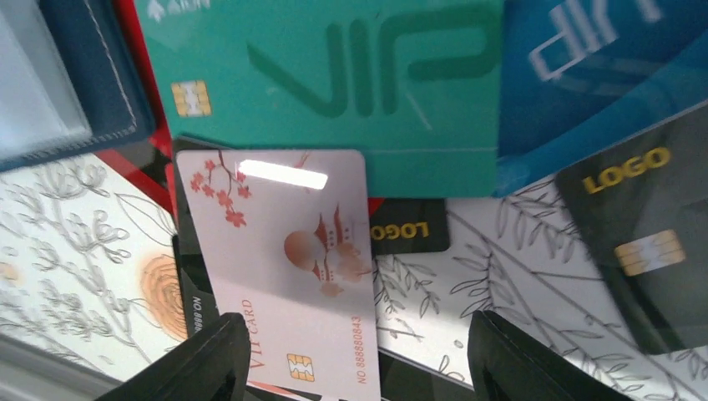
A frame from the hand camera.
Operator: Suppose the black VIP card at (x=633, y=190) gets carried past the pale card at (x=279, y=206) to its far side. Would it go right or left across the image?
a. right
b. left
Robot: b.
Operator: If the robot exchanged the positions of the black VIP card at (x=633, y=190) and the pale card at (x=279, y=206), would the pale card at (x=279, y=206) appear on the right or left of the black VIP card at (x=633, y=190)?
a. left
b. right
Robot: b.
